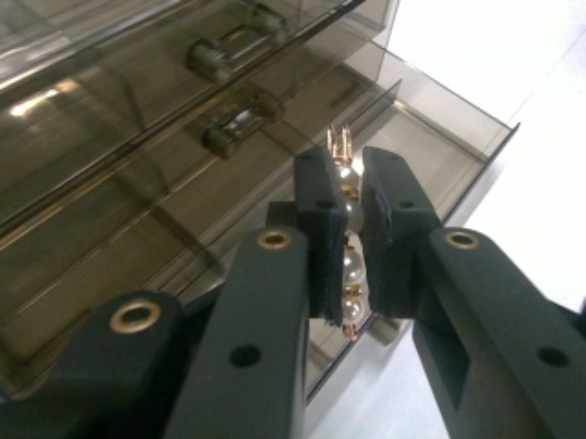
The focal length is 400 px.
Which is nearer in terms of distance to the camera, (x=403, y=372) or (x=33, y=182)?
(x=33, y=182)

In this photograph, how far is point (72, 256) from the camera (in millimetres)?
126

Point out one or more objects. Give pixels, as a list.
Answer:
- pearl clip (350, 240)

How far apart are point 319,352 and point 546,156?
0.175m

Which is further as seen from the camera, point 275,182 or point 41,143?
point 275,182

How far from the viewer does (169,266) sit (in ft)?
0.563

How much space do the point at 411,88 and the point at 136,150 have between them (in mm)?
180

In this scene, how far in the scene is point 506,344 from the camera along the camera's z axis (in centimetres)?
4.9

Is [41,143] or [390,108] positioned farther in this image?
[390,108]

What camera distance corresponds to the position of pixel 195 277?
6.69 inches

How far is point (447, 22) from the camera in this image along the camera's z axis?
0.929 feet

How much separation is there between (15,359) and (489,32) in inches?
13.10

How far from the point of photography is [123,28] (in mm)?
94

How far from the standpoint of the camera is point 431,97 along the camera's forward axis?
23.9cm

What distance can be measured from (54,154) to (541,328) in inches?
4.26

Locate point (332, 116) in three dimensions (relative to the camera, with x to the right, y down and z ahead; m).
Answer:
(0.022, -0.058, 0.223)

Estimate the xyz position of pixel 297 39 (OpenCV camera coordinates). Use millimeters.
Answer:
(2, -69, 153)

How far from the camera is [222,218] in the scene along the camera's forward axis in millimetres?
185
